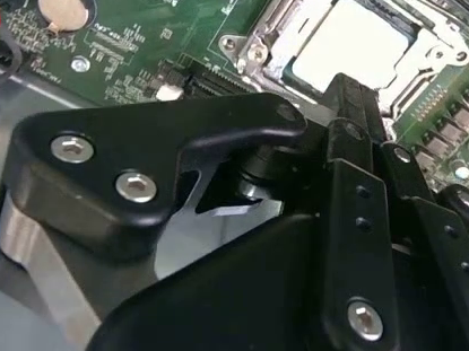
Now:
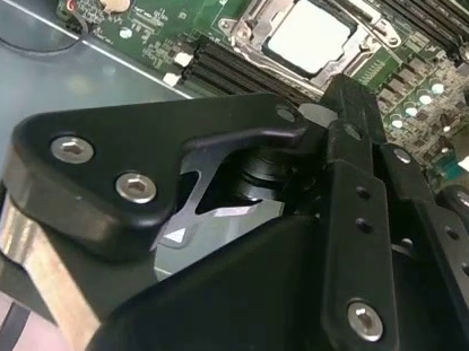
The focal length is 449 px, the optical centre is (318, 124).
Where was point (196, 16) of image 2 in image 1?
[186, 34]
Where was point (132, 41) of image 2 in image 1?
[91, 76]
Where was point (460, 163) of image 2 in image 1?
out of view
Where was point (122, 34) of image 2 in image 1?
[75, 66]
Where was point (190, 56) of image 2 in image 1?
[178, 91]
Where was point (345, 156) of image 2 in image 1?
on the gripper
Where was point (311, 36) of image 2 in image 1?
[353, 53]
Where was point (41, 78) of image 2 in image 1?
out of view
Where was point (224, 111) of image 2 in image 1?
on the gripper
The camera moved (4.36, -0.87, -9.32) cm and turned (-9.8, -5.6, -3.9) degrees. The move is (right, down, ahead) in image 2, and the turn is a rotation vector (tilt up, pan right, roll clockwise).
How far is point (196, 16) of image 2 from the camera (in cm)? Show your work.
In image 1: (186, 34)
Lens distortion: small
With the camera's turn undone = (186, 34) rotated by (9.8, 5.6, 3.9) degrees = (236, -54)
Parallax in y = -54 - 16 = -70 px
Pixels from centre = -54 - 124 = -178 px
Depth = (focal length * move down - pixels from centre * move ahead) / parallax = (449 * (-0.87) - (-178) * (-9.32)) / (-70) = (-390.63 - 1658.96) / (-70) = -2049.59 / (-70) = 29.3 cm
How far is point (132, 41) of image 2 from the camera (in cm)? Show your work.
In image 1: (91, 76)
Lens distortion: small
With the camera's turn undone = (91, 76) rotated by (9.8, 5.6, 3.9) degrees = (143, -14)
Parallax in y = -14 - 41 = -55 px
Pixels from centre = -14 - 124 = -138 px
Depth = (focal length * move down - pixels from centre * move ahead) / parallax = (449 * (-0.87) - (-138) * (-9.32)) / (-55) = (-390.63 - 1286.16) / (-55) = -1676.79 / (-55) = 30.5 cm
